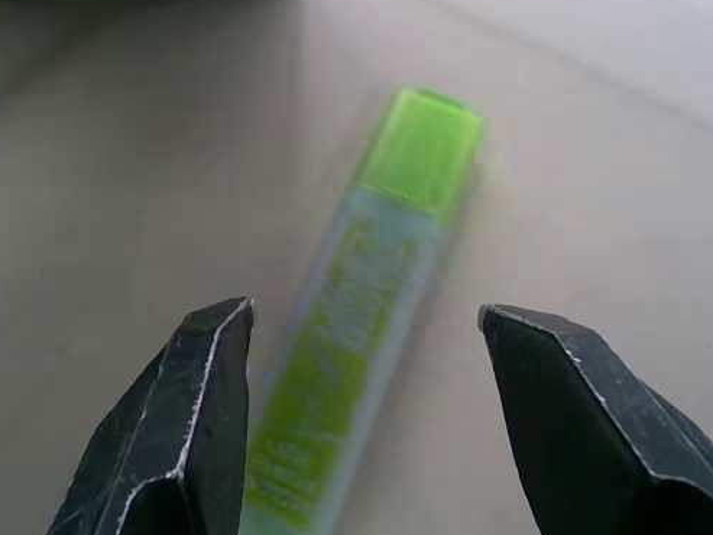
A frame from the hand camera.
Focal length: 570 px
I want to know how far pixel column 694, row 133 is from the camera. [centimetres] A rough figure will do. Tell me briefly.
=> Looks like 17cm.
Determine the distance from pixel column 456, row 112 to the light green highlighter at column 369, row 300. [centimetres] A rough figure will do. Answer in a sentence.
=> That's roughly 6cm.
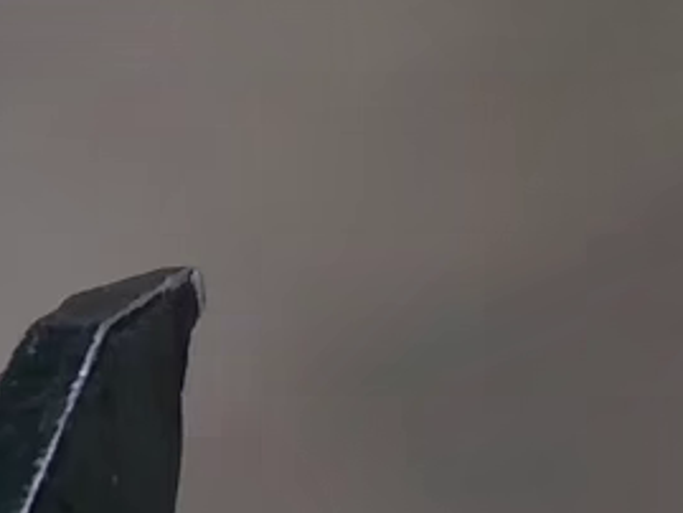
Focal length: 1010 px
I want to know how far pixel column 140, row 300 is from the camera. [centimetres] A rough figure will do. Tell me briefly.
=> Looks like 9cm.
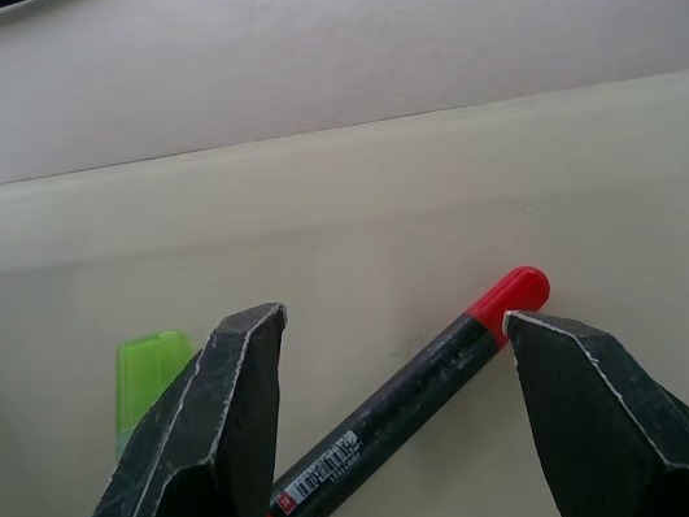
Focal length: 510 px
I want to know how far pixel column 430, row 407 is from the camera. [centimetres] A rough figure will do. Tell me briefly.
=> Looks like 16cm.
